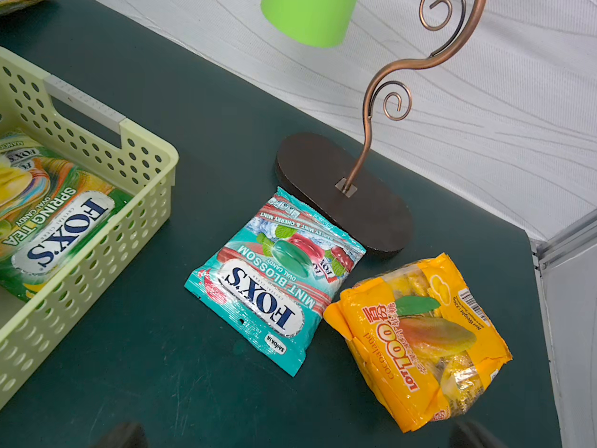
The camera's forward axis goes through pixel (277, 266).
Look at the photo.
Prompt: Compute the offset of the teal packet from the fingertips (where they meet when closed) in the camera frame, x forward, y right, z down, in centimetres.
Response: (24.7, -2.4, -2.8)

